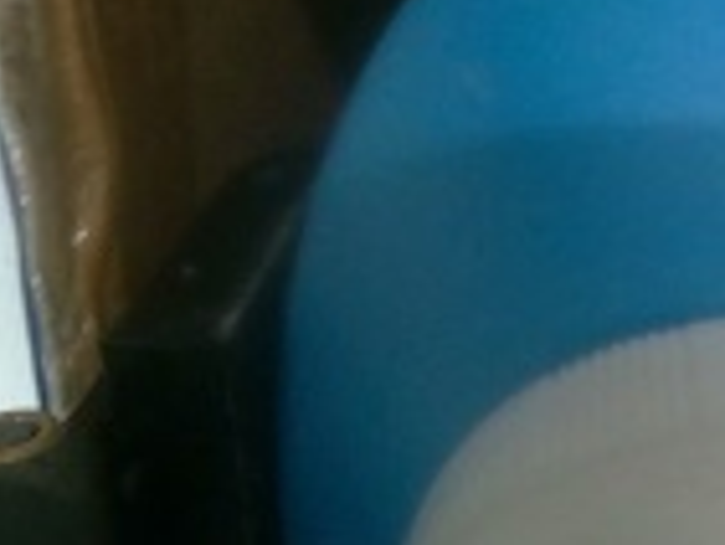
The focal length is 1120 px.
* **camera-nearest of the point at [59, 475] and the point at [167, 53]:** The point at [59, 475].
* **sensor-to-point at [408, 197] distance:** 0.07 meters.
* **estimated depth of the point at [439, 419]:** 0.07 meters.
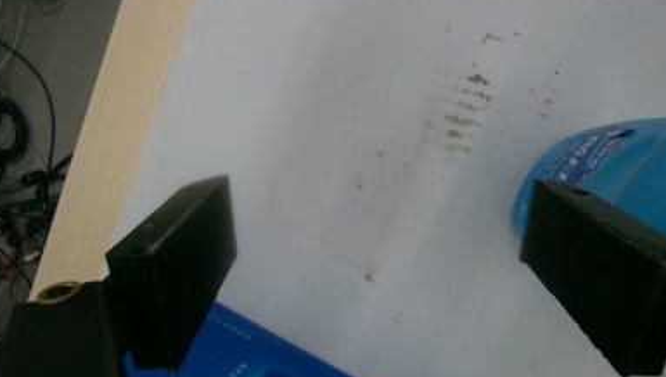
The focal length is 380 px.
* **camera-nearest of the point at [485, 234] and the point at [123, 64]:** The point at [485, 234].
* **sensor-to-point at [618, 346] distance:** 0.07 meters.
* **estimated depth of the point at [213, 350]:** 0.28 meters.
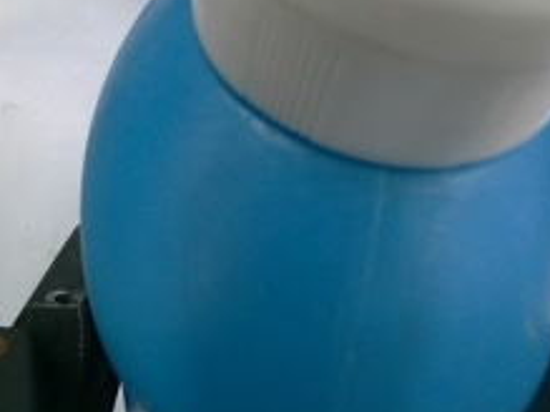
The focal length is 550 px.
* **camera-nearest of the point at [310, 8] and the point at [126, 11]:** The point at [310, 8].
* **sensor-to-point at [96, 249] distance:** 0.06 meters.
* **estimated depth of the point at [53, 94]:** 0.26 meters.
